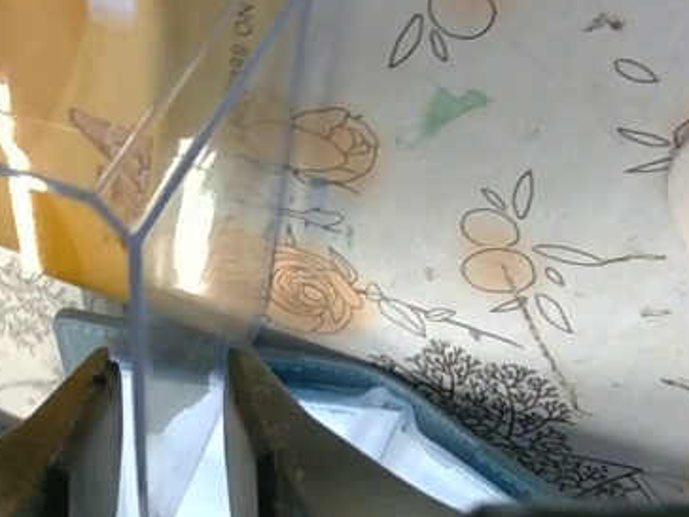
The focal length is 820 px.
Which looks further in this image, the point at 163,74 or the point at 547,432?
the point at 547,432

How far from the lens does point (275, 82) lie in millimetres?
137

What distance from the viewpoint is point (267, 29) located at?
0.130 meters

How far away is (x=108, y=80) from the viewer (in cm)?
14.7

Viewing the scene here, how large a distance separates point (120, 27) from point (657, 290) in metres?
0.102

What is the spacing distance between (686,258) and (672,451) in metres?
0.052

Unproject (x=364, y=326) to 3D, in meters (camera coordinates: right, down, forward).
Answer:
(0.003, 0.014, 0.178)

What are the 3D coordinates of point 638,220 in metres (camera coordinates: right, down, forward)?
(0.045, -0.006, 0.141)

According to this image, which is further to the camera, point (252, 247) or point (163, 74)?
point (252, 247)

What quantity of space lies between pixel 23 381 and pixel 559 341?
0.534 ft

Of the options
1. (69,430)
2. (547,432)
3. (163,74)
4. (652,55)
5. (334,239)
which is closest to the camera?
(69,430)

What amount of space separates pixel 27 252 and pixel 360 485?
13.7 cm

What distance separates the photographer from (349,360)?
18.8 cm

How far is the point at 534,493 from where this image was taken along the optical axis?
178 millimetres

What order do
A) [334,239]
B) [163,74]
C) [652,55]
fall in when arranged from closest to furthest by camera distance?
[652,55] < [163,74] < [334,239]

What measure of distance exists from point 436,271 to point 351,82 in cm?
4.2

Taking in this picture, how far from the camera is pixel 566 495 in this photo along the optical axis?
0.198 m

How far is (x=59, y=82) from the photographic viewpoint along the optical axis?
5.93 inches

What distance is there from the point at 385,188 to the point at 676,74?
1.91 inches

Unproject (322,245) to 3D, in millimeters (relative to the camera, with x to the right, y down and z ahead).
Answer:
(-5, -3, 164)

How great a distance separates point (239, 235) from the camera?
158 millimetres

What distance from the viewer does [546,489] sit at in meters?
0.185

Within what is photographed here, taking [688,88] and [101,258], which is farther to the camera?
[101,258]
